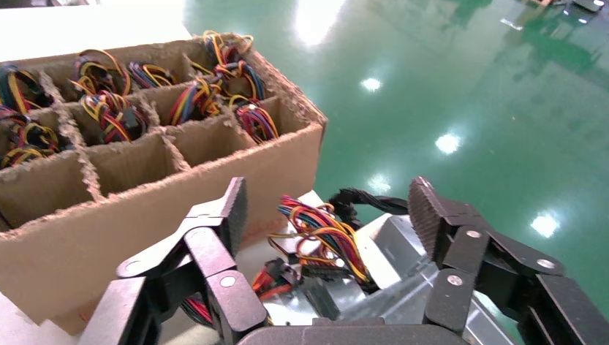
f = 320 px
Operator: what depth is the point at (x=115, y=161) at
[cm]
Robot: 37.8
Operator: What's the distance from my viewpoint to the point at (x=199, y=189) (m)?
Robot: 0.361
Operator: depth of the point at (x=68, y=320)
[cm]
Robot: 41.4
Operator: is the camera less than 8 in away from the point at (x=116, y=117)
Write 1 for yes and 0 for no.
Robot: 0
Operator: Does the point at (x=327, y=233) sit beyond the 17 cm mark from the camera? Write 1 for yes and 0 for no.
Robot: 1
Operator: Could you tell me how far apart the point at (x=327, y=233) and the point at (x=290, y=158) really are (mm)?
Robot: 150
